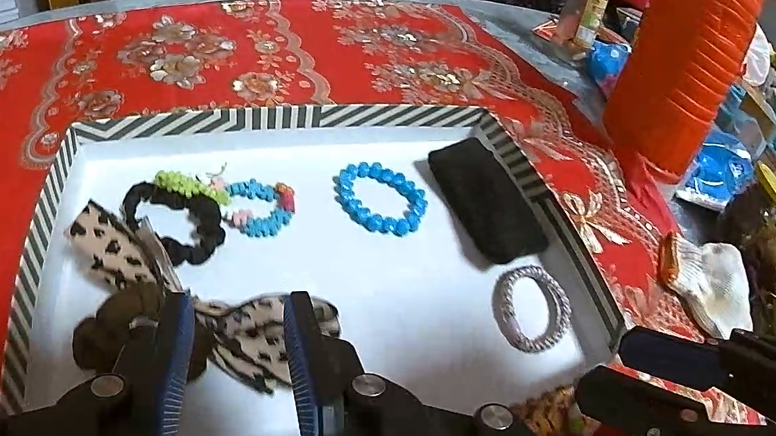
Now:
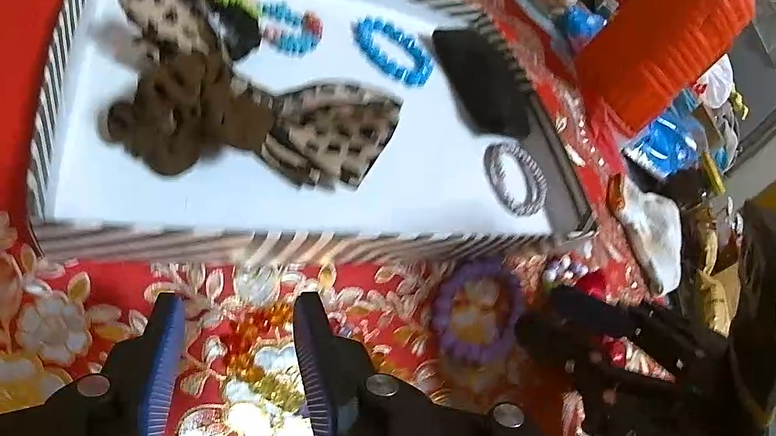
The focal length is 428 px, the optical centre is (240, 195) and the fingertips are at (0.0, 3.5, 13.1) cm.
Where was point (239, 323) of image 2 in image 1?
out of view
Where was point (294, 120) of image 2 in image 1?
[242, 334]
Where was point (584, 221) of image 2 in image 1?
[616, 335]
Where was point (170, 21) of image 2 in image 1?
[112, 252]
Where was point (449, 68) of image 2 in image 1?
[448, 194]
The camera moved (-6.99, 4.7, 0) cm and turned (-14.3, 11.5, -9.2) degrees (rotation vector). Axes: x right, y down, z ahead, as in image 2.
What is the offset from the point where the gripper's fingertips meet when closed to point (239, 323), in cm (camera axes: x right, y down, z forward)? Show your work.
Match in image 1: out of view, so can't triangulate
Depth ~ 16.9 cm
Right of the camera ~ -0.1 cm
Down from the camera ~ 5.2 cm
From the fingertips = (right, down, depth) - fingertips = (-0.1, 5.2, 16.9) - (0.0, 3.5, 13.1) = (-0.1, 1.7, 3.8) cm
Between the fingers? no
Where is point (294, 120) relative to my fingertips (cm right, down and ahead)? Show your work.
Match in image 1: (242, 334)
Lens distortion: small
Corrected for the turn = (242, 334) rotated by (14.3, -11.5, 9.2) degrees = (143, 216)
Disparity in x = 143 - 294 = -151 px
Pixels from centre = 143 - 240 = -97 px
Depth = (focal length * move right - pixels from centre * move ahead) / disparity = (428 * (-6.99) - (-97) * 0) / (-151) = (-2991.72 - 0) / (-151) = -2991.72 / (-151) = 19.8 cm
Right of the camera = (x - centre x) * depth / focal length = (294 - 240) * 19.8 / 428 = 2.5 cm
Down from the camera = (y - centre y) * depth / focal length = (120 - 195) * 19.8 / 428 = -3.5 cm
From the fingertips = (right, down, depth) - fingertips = (2.5, -3.5, 19.8) - (0.0, 3.5, 13.1) = (2.5, -7.0, 6.7) cm
Between the fingers? no
